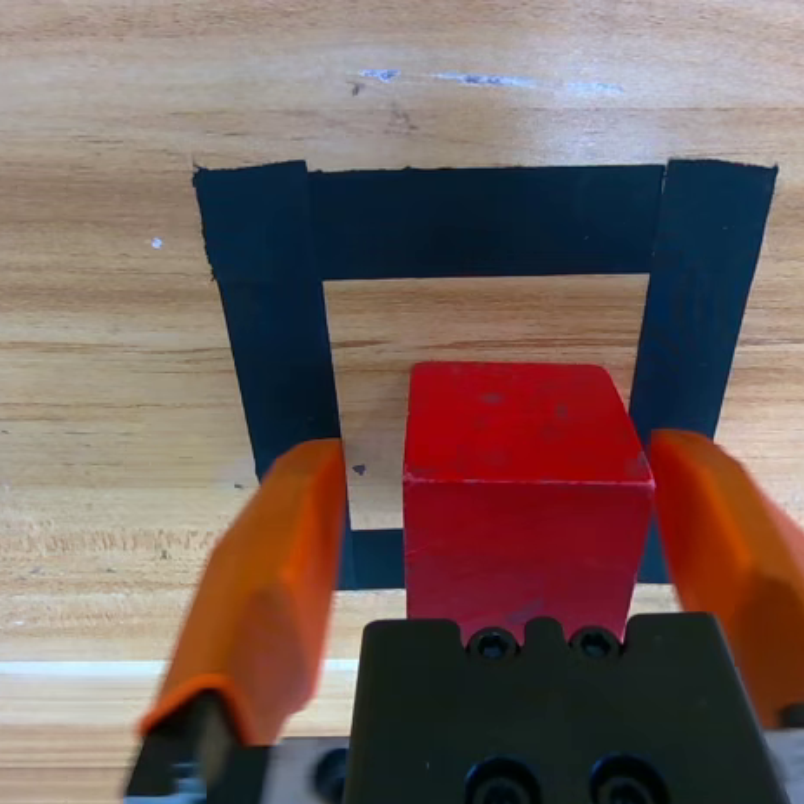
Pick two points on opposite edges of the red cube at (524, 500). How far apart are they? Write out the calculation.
Actual size ~ 3.8 cm
Edge pixels: (403, 500), (653, 500)
Size in the image = 653 - 403 = 250 px
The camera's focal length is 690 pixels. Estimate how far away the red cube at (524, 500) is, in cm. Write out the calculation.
Distance from the camera = focal length * actual size / size in the image = 690 * 3.8 / 250 = 10.5 cm
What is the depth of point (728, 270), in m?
0.129
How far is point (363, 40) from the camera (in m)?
0.108
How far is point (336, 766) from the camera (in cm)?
7.5
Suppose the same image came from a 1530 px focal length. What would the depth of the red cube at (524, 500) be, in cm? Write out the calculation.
Distance from the camera = focal length * actual size / size in the image = 1530 * 3.8 / 250 = 23.3 cm
